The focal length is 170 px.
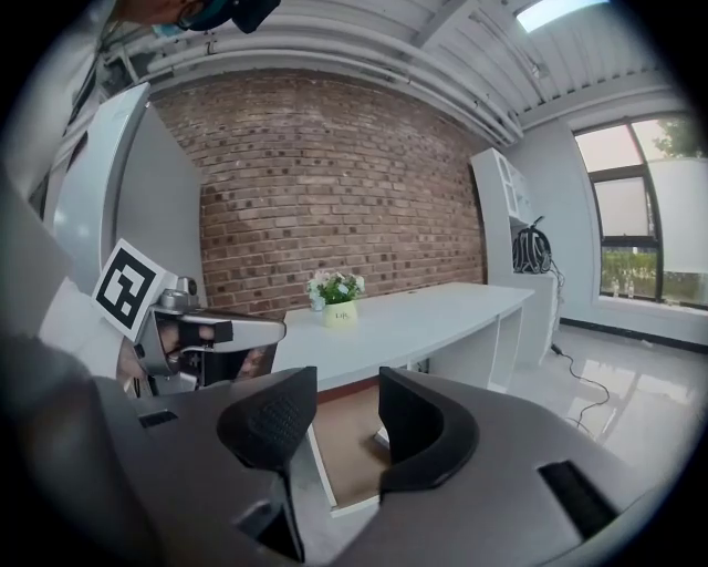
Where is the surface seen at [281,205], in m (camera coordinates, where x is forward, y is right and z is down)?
(0.779, -0.376, -0.409)

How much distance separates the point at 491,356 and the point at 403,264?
2.375 feet

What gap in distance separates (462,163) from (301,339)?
197.8 cm

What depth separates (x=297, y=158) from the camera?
0.776 m

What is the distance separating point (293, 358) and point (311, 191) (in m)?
0.826

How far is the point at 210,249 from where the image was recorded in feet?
2.215

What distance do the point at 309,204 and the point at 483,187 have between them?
1561mm

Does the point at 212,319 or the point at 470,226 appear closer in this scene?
the point at 212,319

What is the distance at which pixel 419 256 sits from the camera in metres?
1.107

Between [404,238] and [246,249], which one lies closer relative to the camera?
[246,249]

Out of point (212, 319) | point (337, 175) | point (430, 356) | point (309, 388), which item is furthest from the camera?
point (430, 356)

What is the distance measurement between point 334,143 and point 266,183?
0.485 meters

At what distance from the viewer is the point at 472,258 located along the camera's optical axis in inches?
52.69

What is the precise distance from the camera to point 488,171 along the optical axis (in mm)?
1103

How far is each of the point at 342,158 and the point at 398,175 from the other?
402 millimetres

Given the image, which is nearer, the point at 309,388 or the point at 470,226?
the point at 309,388

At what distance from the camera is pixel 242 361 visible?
171mm

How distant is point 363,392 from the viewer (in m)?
0.493

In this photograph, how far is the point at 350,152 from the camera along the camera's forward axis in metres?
0.877

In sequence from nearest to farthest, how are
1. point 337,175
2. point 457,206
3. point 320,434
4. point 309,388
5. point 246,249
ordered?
point 309,388
point 320,434
point 246,249
point 337,175
point 457,206

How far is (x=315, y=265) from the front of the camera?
0.871 meters

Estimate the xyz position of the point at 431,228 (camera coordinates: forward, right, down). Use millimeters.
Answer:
(1133, 573, -411)

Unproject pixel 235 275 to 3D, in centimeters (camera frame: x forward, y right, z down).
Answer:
(73.1, -59.4, -4.6)
